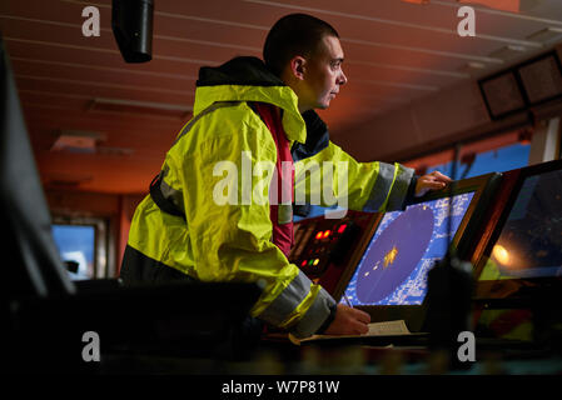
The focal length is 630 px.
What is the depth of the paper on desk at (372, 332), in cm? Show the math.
Edges: (289, 339), (407, 327)
Actual size ≈ 28.5 cm
Apparent size = √((407 − 289)² + (339 − 327)²) = 119 px
Distance from the camera = focal length × actual size / apparent size = 630 × 28.5 / 119 = 150.9 cm
